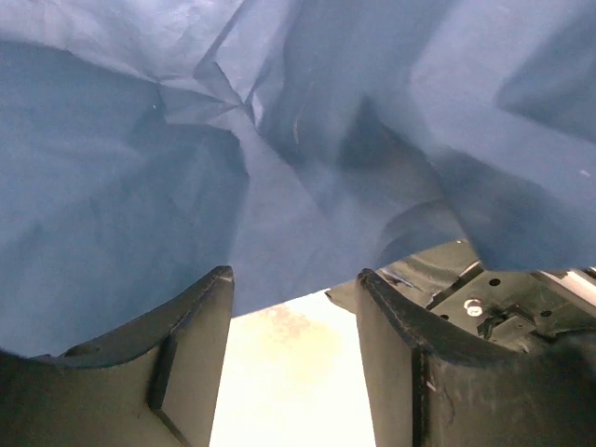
- Which is more close to camera, the point at (258, 365) or the point at (85, 33)? Use a full sentence.
- Weighing the point at (258, 365) against the point at (85, 33) for camera distance, the nearer is the point at (85, 33).
- What depth does the camera see the point at (332, 318) at? Give it in mm. Use a full sentence.
- The point at (332, 318) is at a depth of 274 mm.
- what is distance of the point at (450, 302) to the camera
Give it in mm. Use a full sentence.
- The distance from the camera to the point at (450, 302) comes out to 239 mm.
- How far is the point at (307, 335) away from the point at (435, 385)? Give it in mm. Use a full sentence.
- Measured point to point, the point at (307, 335) and the point at (435, 385) are 238 mm apart.
- Which is the more distant of the point at (435, 385) and the point at (355, 364)? Use a full sentence.
- Of the point at (435, 385) and the point at (355, 364), the more remote from the camera is the point at (355, 364).
- Please report the distance between the lens and the point at (307, 335). Give it in mm. Use a full sentence.
- From where the picture was taken, the point at (307, 335) is about 294 mm away.
- distance from the point at (258, 365) to the point at (85, 33)? Give it in mm. Use a full sentence.
- The point at (85, 33) lies at a distance from the point at (258, 365) of about 252 mm.
